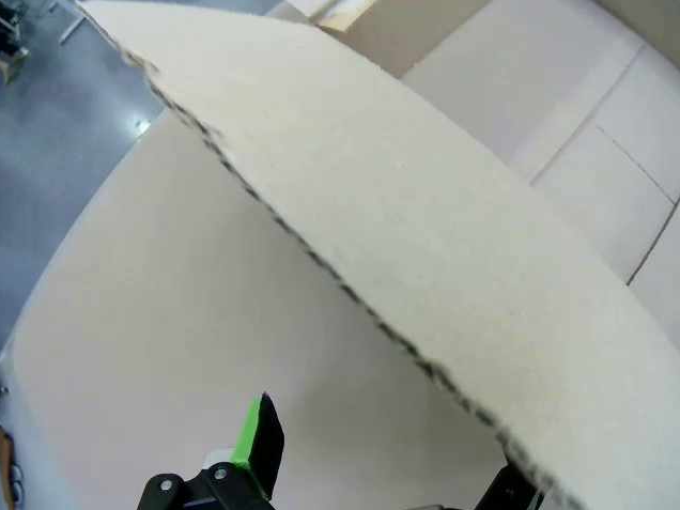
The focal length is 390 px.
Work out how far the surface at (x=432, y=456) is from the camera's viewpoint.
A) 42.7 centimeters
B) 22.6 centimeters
B
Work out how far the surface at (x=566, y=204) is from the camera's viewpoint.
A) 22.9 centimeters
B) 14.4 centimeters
A
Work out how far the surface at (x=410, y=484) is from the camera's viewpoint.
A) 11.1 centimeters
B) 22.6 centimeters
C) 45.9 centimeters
B
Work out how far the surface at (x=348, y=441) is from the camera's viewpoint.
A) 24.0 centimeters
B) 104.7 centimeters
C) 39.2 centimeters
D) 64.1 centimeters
A
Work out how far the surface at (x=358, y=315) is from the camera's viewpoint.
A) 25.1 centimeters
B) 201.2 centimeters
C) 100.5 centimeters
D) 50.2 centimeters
A
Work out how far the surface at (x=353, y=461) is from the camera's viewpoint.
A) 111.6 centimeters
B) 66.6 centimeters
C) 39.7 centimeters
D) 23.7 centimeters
D
